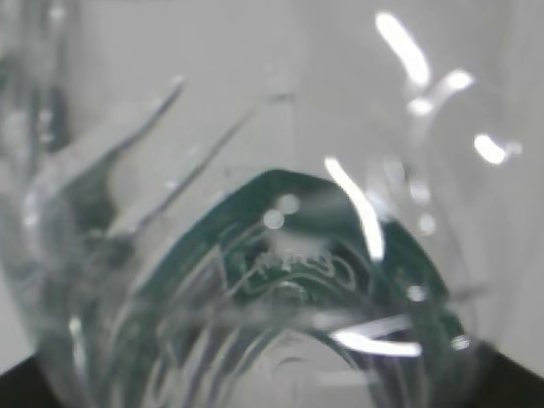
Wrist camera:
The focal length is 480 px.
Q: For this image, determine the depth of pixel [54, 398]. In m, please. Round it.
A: 0.07 m
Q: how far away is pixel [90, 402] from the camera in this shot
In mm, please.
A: 73 mm
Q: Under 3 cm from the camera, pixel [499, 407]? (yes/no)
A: no
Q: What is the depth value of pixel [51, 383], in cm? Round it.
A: 7 cm
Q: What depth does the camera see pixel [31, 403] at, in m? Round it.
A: 0.07 m
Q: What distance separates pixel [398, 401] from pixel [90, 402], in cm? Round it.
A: 6 cm
